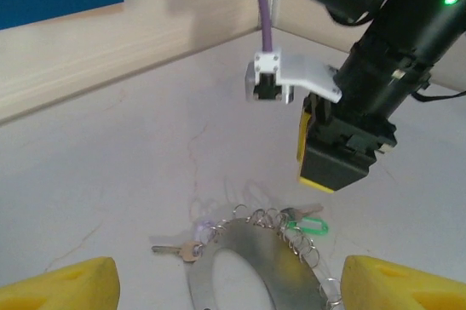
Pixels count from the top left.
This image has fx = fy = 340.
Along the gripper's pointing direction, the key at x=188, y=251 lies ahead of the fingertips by 20.2 cm.
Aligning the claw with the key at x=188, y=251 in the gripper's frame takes 4.1 cm left and 18.0 cm down.
